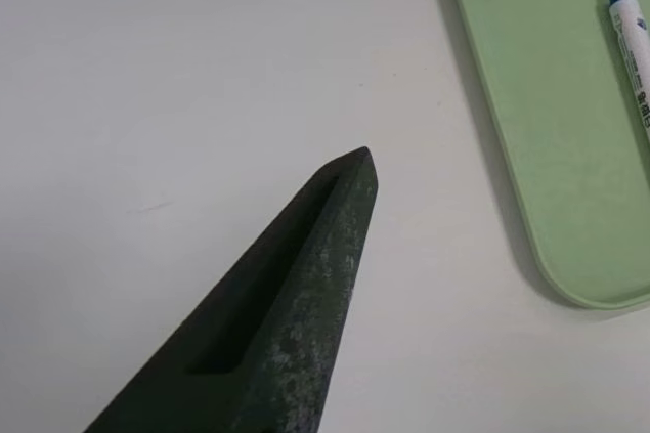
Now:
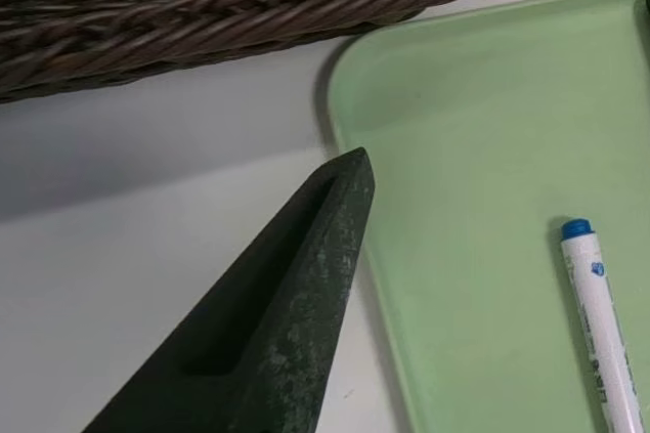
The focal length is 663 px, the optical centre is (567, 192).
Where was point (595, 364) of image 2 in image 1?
[641, 96]
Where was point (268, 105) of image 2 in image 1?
out of view
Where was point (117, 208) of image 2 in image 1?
out of view
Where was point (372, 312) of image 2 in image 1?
[455, 45]
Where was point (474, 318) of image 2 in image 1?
[540, 58]
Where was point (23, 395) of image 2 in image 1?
[163, 69]
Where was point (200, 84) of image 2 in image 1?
out of view
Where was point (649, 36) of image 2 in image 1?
out of view
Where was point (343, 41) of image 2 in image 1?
out of view
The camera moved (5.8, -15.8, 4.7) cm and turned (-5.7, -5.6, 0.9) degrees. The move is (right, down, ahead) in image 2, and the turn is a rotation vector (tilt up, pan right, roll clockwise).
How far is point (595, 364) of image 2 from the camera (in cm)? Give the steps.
In image 1: (641, 96)
Lens distortion: small
Corrected for the turn = (641, 96) rotated by (5.7, 5.6, -0.9) degrees = (708, 24)
Shift in y = 24 - 364 = -340 px
Pixels from centre = 24 - 192 = -168 px
Depth = (focal length * move down - pixels from centre * move ahead) / shift = (663 * (-15.8) - (-168) * 4.7) / (-340) = (-10475.4 - (-789.6)) / (-340) = -9685.8 / (-340) = 28.5 cm
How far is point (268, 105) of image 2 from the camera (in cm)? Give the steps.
In image 1: out of view, so can't triangulate
Estimated depth: about 29.2 cm
